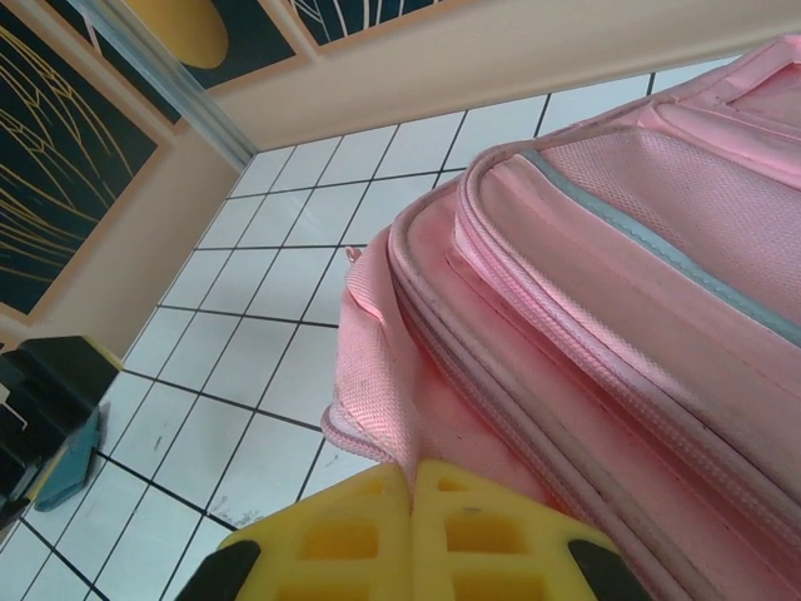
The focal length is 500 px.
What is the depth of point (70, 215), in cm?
66.5
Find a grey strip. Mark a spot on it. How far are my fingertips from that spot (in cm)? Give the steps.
Where the fingertips would meet: pixel (411, 488), depth ≈ 9.3 cm
Grey strip: pixel (113, 19), depth ≈ 67.6 cm
Ahead = object depth - fingertip depth = 67.6 - 9.3 = 58.3 cm
Right of the fingertips ≈ -39.9 cm
Down from the fingertips ≈ -43.0 cm
Straight-line distance = √(ahead² + right² + down²) = √(58.3² + (-39.9)² + (-43.0)²) = 82.7 cm
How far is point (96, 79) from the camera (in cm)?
68.1
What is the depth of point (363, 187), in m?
0.602
